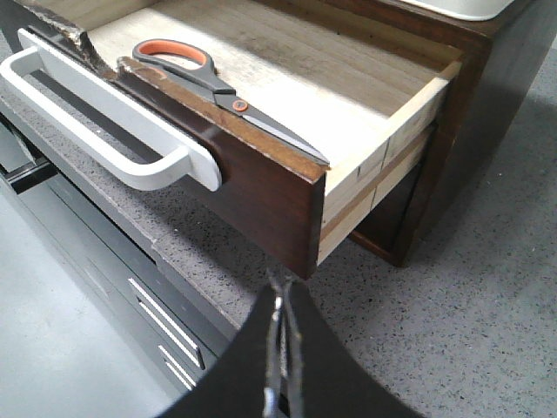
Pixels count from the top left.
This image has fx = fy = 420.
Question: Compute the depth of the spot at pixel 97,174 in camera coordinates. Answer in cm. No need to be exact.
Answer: 43 centimeters.

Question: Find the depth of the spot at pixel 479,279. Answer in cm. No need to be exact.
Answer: 36 centimeters.

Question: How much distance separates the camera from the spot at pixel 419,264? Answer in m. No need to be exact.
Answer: 0.37 meters.

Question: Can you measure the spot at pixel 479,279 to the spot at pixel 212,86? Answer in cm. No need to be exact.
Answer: 27 centimeters.

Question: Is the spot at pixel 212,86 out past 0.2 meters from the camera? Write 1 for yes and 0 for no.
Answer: 1

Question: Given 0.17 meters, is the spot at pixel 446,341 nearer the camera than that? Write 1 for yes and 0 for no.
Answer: 0

